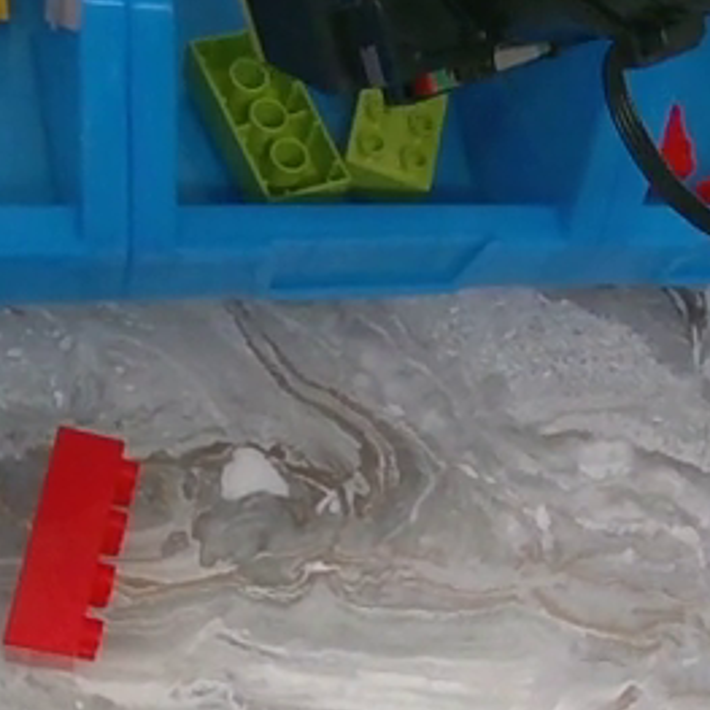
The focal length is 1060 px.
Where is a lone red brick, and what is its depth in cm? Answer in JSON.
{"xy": [71, 543], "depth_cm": 29.1}
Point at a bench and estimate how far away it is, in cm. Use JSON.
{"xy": [406, 651], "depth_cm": 35.0}
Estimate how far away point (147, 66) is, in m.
0.262
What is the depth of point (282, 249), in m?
0.316
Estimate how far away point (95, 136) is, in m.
0.270
